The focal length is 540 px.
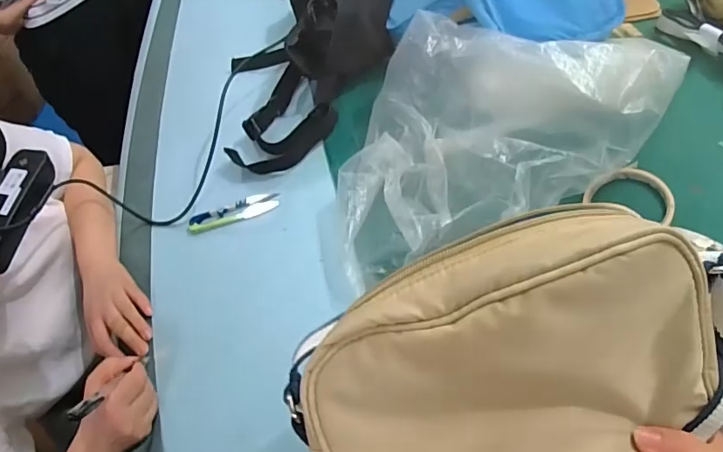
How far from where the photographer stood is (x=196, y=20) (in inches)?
37.59

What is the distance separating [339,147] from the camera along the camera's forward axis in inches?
24.85

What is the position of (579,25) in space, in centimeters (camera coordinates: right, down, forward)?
(22.9, -23.5, 54.3)

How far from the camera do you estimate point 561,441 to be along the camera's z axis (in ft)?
0.819

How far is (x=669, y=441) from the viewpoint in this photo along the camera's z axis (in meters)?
0.245

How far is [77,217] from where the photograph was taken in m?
0.661

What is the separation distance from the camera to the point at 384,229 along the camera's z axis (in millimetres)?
542

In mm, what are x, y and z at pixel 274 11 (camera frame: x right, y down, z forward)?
(-171, -360, 865)

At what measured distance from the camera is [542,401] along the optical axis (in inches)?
9.84

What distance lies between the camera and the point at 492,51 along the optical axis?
20.72 inches

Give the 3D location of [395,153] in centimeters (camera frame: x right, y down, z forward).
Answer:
(3.3, -7.4, 54.8)

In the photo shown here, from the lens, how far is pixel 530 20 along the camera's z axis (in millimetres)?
551
